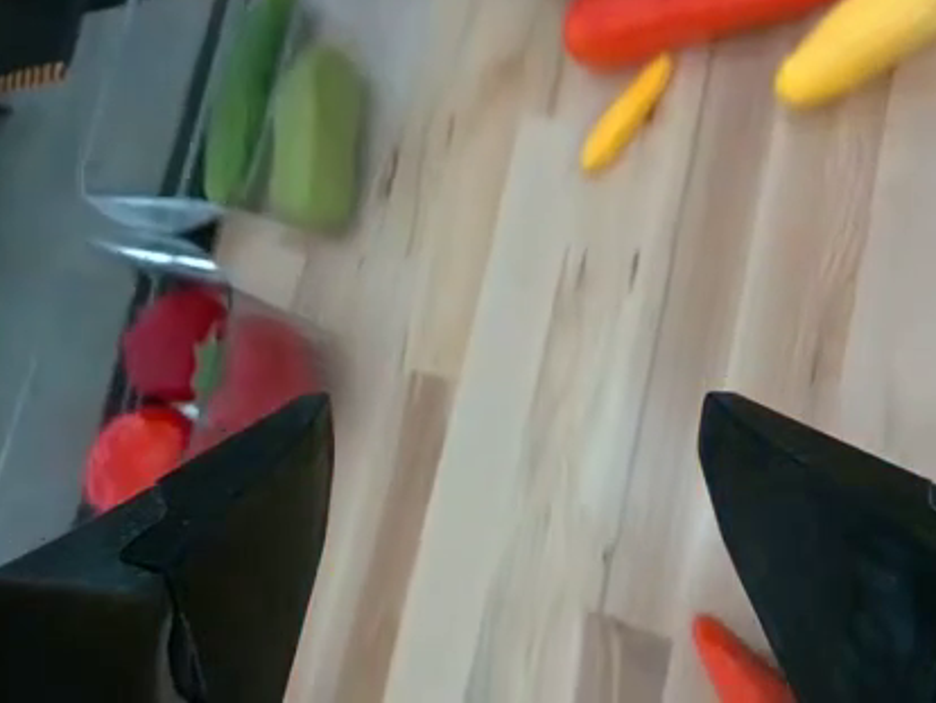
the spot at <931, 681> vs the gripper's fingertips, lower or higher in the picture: lower
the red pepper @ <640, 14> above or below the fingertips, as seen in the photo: above
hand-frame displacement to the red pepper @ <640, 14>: 0.079 metres right, 0.066 metres up, 0.273 metres forward
